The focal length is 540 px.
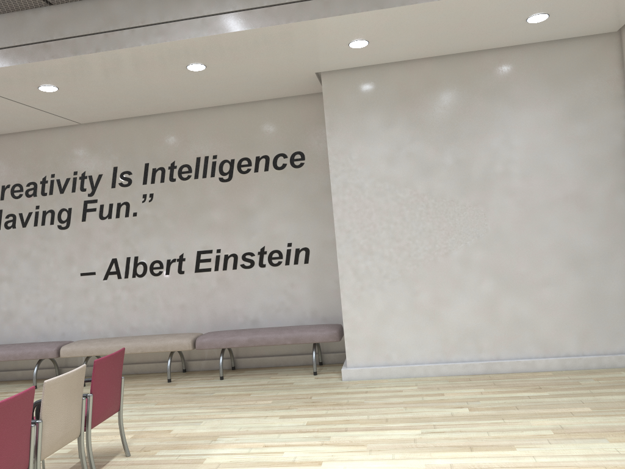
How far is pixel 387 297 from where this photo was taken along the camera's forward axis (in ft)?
20.0

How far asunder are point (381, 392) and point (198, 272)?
3.06m

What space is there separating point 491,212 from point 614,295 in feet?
5.05

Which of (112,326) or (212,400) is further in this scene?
(112,326)

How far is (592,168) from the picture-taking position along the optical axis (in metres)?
5.74

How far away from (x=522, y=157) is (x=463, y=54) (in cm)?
129

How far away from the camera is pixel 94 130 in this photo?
297 inches

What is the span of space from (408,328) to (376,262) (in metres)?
0.81

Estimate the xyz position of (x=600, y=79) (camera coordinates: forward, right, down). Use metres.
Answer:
(5.72, 3.05, -1.65)

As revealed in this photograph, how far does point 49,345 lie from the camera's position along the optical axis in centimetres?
715

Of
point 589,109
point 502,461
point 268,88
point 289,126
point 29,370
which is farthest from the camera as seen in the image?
point 29,370

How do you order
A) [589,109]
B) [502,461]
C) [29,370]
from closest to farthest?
[502,461] → [589,109] → [29,370]

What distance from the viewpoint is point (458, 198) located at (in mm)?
5958

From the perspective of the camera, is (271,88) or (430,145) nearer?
(430,145)

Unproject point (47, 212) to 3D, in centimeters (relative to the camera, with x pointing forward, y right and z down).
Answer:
(766, -374, -32)

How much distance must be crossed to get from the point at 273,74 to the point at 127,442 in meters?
4.03

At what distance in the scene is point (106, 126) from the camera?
296 inches

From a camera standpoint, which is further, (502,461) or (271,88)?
(271,88)

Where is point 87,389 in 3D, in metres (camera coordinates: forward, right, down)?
(6.79, -2.82, 1.93)

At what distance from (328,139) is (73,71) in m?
2.73

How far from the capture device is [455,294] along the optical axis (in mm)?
5972

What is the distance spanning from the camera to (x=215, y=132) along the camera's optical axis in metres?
7.27

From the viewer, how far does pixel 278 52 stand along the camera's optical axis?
212 inches
